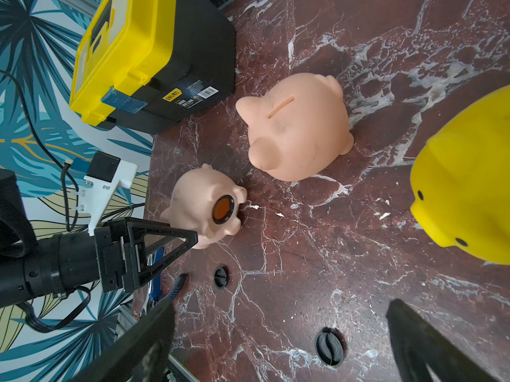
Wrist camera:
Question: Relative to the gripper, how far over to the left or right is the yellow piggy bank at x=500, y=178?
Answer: 11.8cm to the right, more or less.

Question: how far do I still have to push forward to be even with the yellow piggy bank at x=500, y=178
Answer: Approx. 4.4cm.

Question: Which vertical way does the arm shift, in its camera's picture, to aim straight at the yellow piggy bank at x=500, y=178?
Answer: Up, toward the yellow piggy bank at x=500, y=178.

